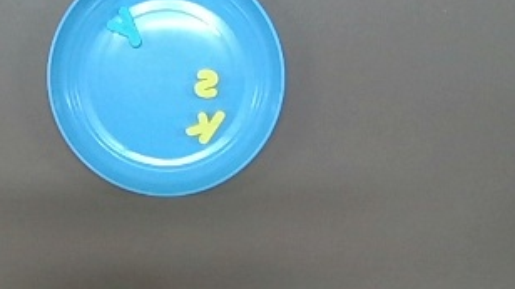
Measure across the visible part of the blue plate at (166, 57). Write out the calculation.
True span ≈ 19.7 cm
Opposite edges: (47, 77), (283, 77)
Span in the image = 283 - 47 = 236 px
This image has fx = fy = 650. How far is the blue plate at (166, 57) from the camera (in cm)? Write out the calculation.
Depth = focal length * true span / span in the image = 650 * 19.7 / 236 = 54.3 cm
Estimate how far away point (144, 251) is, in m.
0.589
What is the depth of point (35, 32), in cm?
55.2
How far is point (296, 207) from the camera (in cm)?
58.6
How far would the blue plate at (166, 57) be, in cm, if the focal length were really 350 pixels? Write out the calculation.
Depth = focal length * true span / span in the image = 350 * 19.7 / 236 = 29.2 cm
